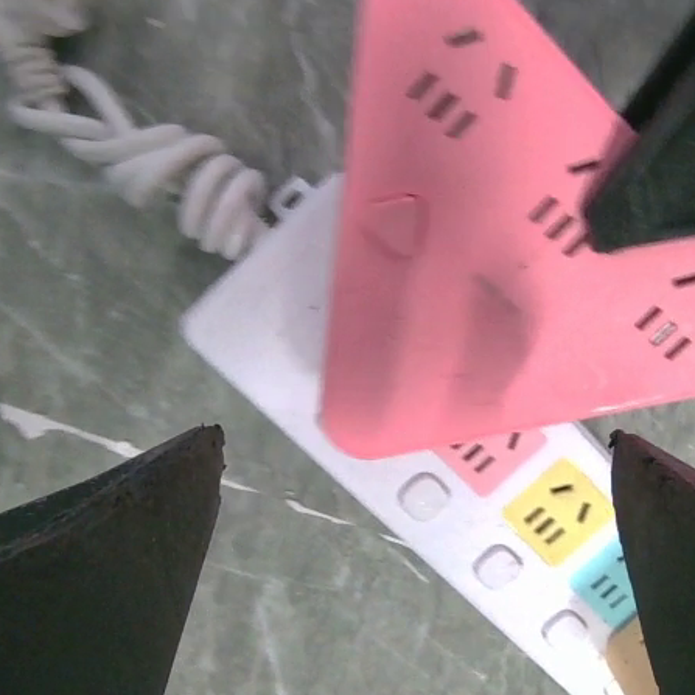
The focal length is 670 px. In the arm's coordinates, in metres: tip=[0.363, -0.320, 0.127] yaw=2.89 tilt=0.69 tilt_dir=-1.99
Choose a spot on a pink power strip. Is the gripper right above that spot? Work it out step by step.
Pink power strip: at (504, 331)
Spot straight below the gripper: (399, 393)
Offset right in the picture ≈ 0.028 m
Offset up in the picture ≈ 0.019 m
Picture right, in the arm's axes = (cos(yaw), sin(yaw)) = (cos(2.89), sin(2.89)) = (-0.969, 0.249)
Picture up, in the arm's axes = (-sin(yaw), cos(yaw)) = (-0.249, -0.969)
Move = offset right × picture right + offset up × picture up = 0.028 × (-0.969, 0.249) + 0.019 × (-0.249, -0.969) = (-0.032, -0.011) m
New position = tip + move = (0.363, -0.320) + (-0.032, -0.011) = (0.331, -0.331) m
Distance to move = √((-0.032)² + (-0.011)²) = 0.034 m
Lined up (within 0.02 m)? 0.034 ≥ 0.02, so no
